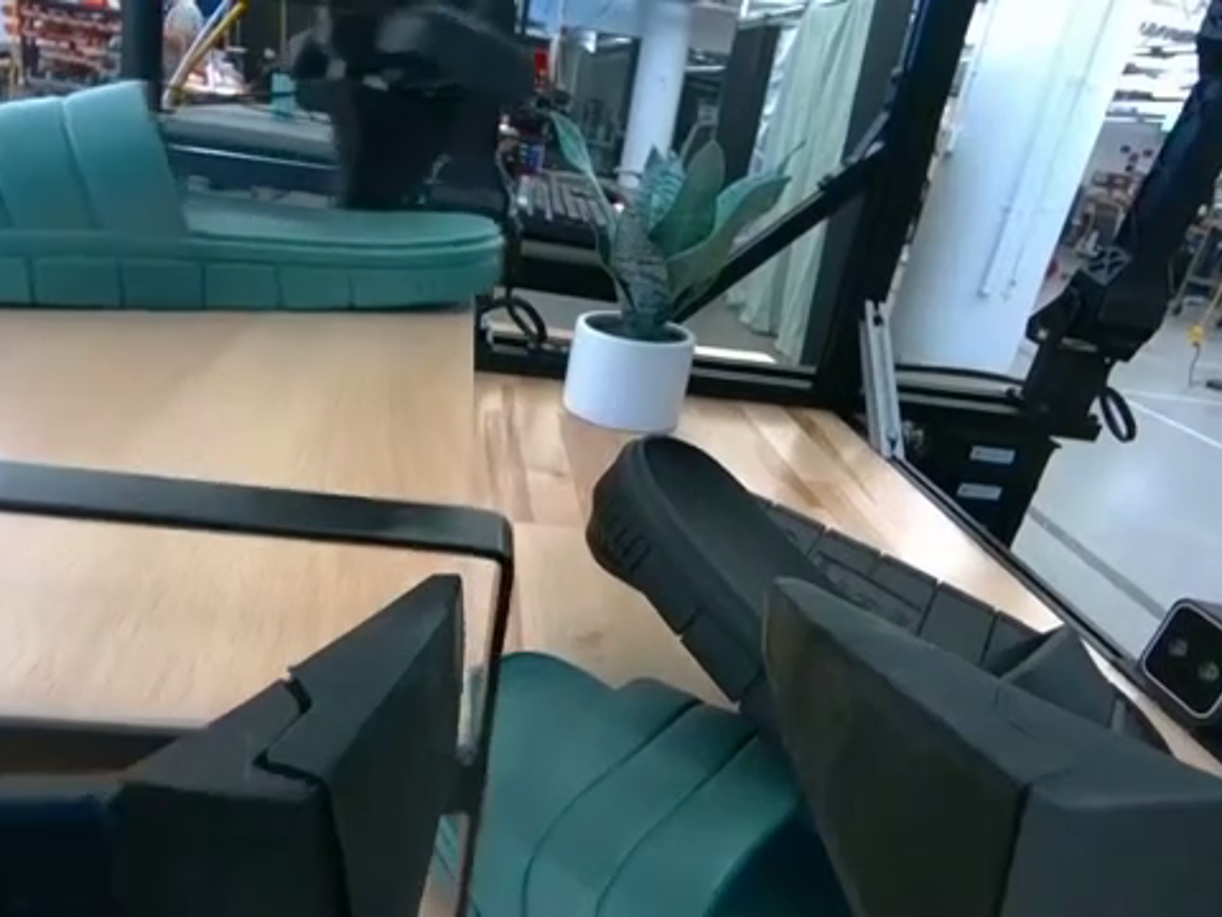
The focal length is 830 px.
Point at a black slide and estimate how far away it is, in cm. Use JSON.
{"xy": [696, 543], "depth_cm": 25.3}
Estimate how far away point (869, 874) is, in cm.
7.9
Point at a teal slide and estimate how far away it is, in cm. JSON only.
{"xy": [67, 245], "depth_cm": 27.1}
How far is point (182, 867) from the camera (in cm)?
3.7
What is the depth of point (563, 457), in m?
0.59
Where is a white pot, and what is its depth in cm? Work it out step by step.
Location: (627, 373)
Endpoints: (568, 360), (685, 385)
Size in the image = sqrt((685 - 568)^2 + (385 - 360)^2) = 120 px
Physical size ≈ 9.8 cm
Depth = focal length * physical size / size in the image = 830 * 9.8 / 120 = 67.8 cm
